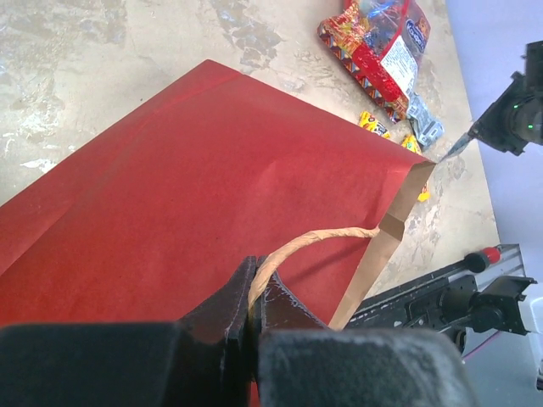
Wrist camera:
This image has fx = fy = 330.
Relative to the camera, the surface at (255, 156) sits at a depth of 22.4 cm.
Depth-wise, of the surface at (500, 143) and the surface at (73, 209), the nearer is the surface at (73, 209).
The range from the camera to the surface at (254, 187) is 20.8 cm.
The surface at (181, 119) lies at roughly 28.5 cm from the camera.
